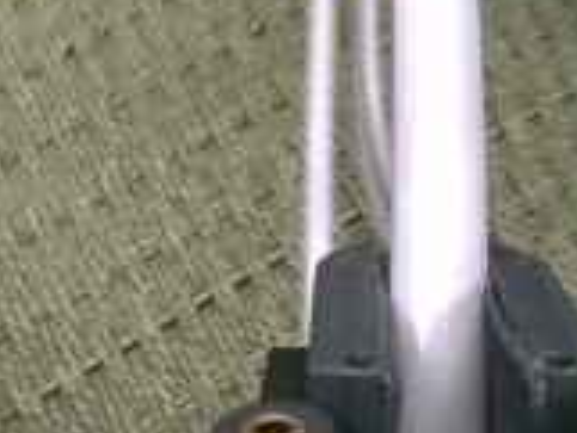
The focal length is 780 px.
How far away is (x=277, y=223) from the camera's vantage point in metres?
0.232

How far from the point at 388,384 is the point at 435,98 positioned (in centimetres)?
4.4

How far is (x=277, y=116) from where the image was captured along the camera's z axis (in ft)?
0.800

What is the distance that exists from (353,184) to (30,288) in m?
0.100

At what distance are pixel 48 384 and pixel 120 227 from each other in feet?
0.163

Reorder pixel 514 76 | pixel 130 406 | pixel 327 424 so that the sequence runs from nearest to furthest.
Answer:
pixel 327 424, pixel 130 406, pixel 514 76

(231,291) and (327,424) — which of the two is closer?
(327,424)

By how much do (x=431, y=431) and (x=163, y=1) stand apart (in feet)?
0.677

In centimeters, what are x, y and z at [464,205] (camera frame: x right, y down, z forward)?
(2.3, -0.1, 10.0)

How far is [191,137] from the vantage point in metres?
0.245

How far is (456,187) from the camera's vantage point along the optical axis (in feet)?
0.330

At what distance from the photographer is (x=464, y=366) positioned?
0.093m

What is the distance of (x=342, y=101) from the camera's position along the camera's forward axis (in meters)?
0.244

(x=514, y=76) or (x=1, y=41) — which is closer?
(x=514, y=76)

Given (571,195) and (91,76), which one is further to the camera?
(91,76)

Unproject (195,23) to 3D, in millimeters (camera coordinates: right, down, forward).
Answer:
(-29, -62, 259)

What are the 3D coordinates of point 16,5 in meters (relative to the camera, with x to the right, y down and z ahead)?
(-0.090, -0.070, 0.271)

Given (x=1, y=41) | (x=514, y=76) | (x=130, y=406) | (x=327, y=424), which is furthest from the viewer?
(x=1, y=41)

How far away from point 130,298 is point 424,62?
14.5cm

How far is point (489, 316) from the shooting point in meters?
0.091

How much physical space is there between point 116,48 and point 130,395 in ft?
0.369

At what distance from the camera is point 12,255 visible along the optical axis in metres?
0.238

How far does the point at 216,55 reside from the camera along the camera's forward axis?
254mm
